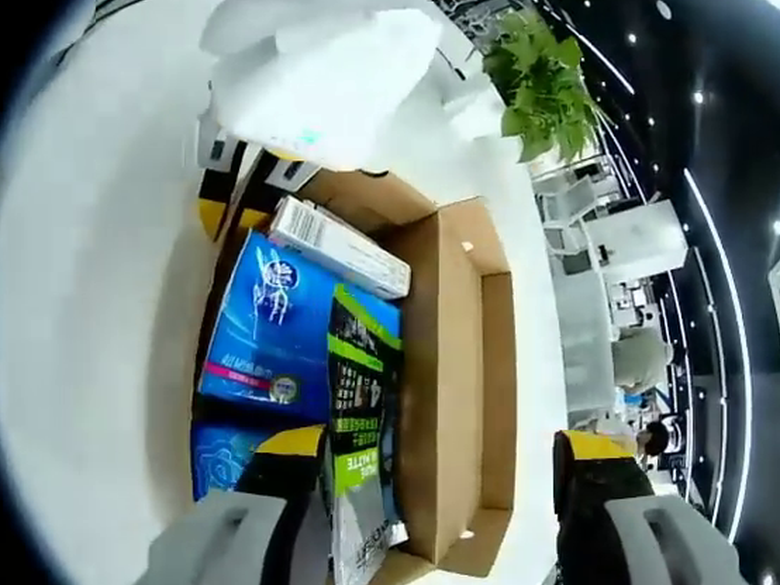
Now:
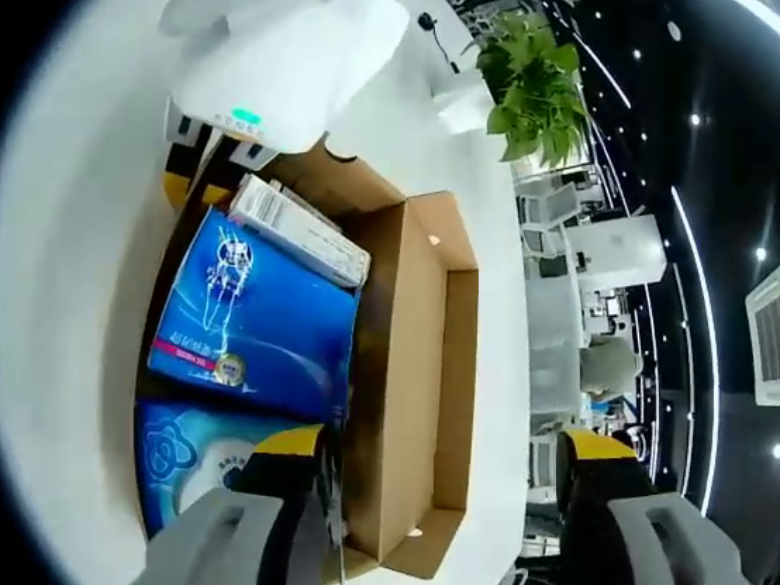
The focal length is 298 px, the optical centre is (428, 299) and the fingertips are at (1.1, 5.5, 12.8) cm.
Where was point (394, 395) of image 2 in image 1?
[444, 402]
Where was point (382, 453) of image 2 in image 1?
[436, 458]
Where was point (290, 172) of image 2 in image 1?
[324, 191]
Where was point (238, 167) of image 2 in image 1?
[274, 189]
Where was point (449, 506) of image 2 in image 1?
[496, 506]
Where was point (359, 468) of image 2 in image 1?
[414, 474]
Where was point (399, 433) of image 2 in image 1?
[449, 438]
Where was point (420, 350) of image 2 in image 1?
[463, 356]
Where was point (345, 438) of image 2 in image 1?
[401, 447]
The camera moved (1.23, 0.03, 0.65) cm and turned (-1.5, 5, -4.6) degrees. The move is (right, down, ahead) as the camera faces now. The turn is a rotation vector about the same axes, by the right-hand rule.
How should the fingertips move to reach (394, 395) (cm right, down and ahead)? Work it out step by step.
Same point in image 1: (444, 402)
Lens distortion: too large to triangulate
Estimated depth ≈ 20.4 cm
Right of the camera ≈ -2.4 cm
Down from the camera ≈ 6.8 cm
From the fingertips = (right, down, depth) - fingertips = (-2.4, 6.8, 20.4) - (1.1, 5.5, 12.8) = (-3.5, 1.3, 7.6) cm
Between the fingers? no
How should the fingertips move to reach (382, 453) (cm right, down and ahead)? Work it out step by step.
Same point in image 1: (436, 458)
Lens distortion: too large to triangulate
Estimated depth ≈ 17.9 cm
Right of the camera ≈ -3.1 cm
Down from the camera ≈ 10.3 cm
From the fingertips = (right, down, depth) - fingertips = (-3.1, 10.3, 17.9) - (1.1, 5.5, 12.8) = (-4.2, 4.8, 5.1) cm
Between the fingers? no
